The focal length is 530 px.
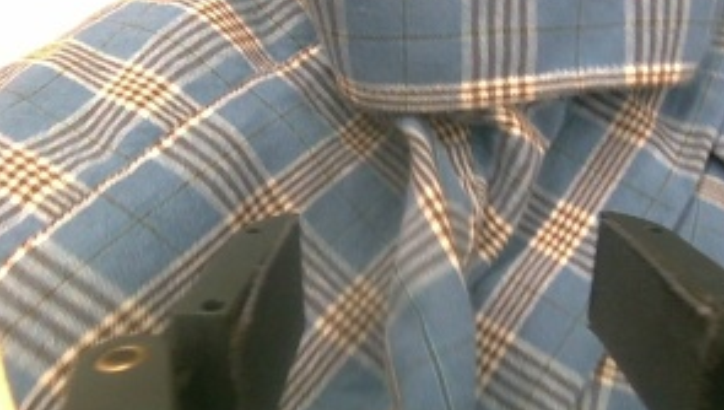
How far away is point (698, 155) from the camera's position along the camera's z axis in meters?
0.158

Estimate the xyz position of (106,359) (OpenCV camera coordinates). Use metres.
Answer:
(-0.031, 0.019, 0.066)

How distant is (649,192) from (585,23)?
2.23 inches

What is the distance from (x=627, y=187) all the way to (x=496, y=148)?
0.158 feet

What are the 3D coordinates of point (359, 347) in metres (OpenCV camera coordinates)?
(-0.001, 0.038, 0.140)

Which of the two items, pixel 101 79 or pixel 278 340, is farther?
pixel 101 79

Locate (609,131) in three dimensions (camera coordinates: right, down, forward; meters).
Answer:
(0.081, -0.024, 0.169)

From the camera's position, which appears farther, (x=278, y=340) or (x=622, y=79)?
(x=622, y=79)

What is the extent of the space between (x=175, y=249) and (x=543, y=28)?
10.7cm

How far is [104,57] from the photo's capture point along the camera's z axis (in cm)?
14.9

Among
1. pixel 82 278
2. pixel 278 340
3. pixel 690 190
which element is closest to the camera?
pixel 278 340

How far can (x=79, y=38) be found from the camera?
155 millimetres

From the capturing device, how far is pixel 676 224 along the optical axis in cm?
15.0

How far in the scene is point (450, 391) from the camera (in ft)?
0.401

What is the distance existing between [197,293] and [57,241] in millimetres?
64

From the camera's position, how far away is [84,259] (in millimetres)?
120

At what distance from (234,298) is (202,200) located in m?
0.067

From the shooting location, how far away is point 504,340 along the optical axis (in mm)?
139

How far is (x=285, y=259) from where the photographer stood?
0.090 meters

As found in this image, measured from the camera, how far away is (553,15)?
0.444ft

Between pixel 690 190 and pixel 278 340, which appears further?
pixel 690 190

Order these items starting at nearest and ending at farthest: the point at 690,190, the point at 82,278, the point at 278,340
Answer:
the point at 278,340 → the point at 82,278 → the point at 690,190

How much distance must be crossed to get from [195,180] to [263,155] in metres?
0.020
